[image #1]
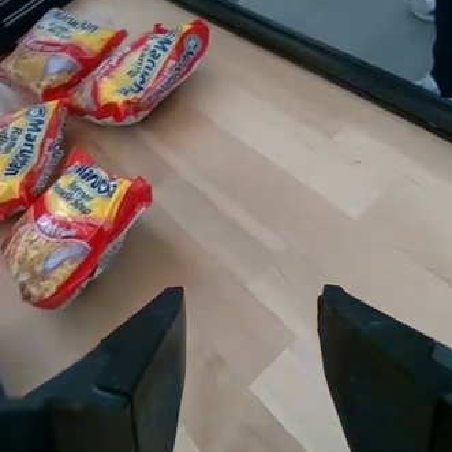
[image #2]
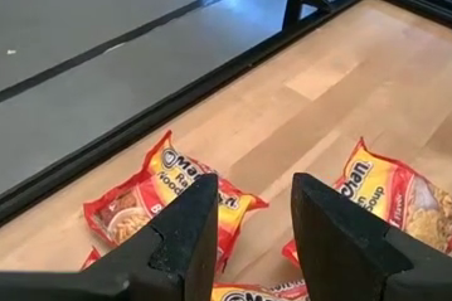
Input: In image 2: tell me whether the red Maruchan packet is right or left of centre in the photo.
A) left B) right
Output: B) right
